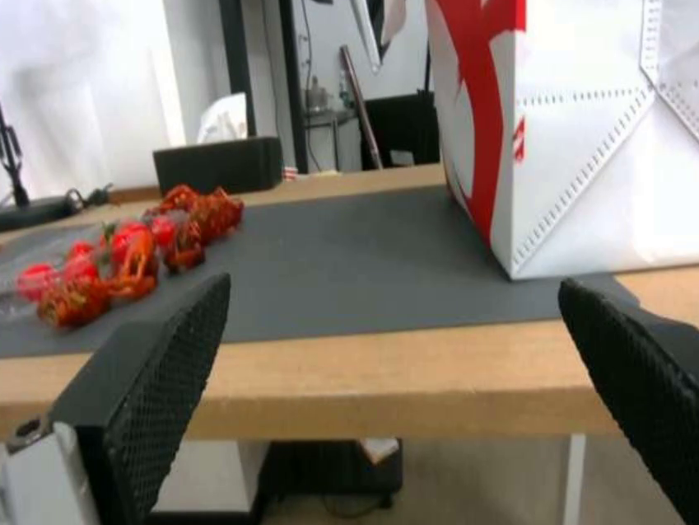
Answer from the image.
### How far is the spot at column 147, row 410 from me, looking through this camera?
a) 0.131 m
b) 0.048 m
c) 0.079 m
c)

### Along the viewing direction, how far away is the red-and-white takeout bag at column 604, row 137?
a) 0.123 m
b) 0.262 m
b)

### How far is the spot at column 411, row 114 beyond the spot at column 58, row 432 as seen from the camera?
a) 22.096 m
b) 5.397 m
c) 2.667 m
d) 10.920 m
c)

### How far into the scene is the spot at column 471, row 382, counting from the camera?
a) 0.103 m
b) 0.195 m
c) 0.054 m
b)

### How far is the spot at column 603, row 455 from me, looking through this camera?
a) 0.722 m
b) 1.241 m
b)

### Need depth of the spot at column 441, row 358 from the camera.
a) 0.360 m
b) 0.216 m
b)

